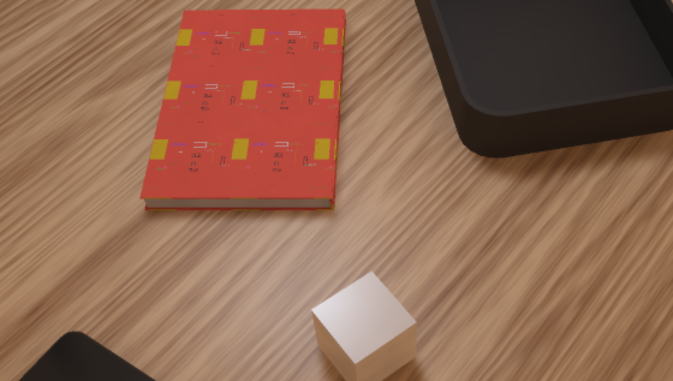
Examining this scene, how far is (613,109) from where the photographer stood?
23.64 inches

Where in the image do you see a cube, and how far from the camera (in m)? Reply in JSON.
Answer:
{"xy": [365, 333], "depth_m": 0.493}

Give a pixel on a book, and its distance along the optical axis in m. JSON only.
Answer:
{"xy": [250, 112], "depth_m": 0.648}

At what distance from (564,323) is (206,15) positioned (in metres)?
0.39

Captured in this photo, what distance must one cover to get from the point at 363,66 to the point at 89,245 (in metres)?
0.26

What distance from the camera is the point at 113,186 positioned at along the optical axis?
63.1 centimetres

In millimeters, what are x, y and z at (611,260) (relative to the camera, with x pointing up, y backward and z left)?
(-47, -564, -185)

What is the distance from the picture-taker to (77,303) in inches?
22.49

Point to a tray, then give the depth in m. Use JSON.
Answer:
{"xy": [553, 36], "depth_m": 0.695}

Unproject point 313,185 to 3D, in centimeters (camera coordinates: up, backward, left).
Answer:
(0.3, -60.1, 1.6)

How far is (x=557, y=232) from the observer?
1.903ft

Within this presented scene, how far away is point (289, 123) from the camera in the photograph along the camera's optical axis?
0.64 m

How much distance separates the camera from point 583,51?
0.68 metres

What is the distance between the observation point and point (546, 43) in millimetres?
691

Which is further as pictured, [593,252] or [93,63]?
[93,63]

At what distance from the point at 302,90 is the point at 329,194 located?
104 mm

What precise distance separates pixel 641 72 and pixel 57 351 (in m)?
0.48

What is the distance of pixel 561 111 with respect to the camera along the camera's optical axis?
59.3 centimetres
